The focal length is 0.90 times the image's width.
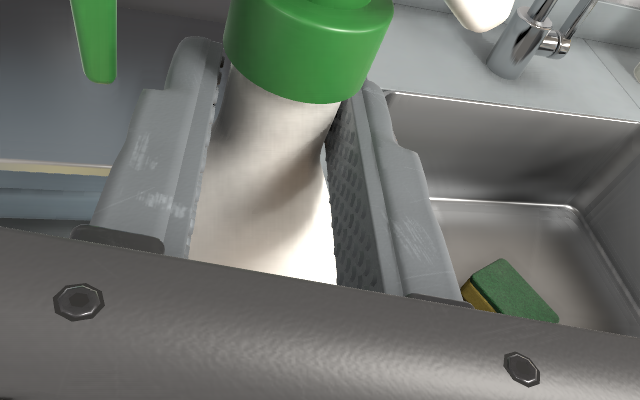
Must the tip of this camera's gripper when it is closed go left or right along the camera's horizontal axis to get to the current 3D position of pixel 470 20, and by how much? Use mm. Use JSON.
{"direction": "right", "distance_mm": 42}

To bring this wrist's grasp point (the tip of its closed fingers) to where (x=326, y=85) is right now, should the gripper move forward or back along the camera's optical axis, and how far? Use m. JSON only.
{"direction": "back", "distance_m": 0.032}

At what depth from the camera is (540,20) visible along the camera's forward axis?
0.654 metres

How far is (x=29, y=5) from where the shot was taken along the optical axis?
0.336m

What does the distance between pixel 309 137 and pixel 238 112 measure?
0.67 inches

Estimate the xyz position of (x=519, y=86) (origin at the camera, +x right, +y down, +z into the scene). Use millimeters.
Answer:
(242, -138, 699)

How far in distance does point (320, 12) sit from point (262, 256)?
0.070 meters

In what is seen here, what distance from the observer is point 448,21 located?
757 millimetres

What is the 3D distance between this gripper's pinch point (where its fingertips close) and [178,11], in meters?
0.260

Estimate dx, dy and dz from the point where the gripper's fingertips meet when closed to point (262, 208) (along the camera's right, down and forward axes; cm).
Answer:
(-0.3, 3.0, -0.6)

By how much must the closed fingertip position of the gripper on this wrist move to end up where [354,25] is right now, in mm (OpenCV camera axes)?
(18, -5, -40)

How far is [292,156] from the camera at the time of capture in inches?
5.36

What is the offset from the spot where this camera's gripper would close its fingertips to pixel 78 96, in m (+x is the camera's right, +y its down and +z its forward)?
(-0.115, -0.026, 0.150)

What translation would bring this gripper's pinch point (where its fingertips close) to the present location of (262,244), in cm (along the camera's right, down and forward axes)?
(-0.4, 3.9, 0.1)

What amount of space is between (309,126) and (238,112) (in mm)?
16

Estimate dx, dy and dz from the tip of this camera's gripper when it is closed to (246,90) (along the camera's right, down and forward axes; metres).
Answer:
(-0.005, 0.004, -0.024)

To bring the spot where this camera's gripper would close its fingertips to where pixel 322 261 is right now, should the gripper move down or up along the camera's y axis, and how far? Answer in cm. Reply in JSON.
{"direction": "down", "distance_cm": 4.6}

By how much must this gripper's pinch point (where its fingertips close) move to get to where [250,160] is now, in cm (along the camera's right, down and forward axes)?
(-0.5, 1.8, -1.3)

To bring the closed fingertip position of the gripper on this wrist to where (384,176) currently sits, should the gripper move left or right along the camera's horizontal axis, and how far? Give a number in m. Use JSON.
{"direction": "right", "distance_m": 0.024}

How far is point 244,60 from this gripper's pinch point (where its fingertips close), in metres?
0.033
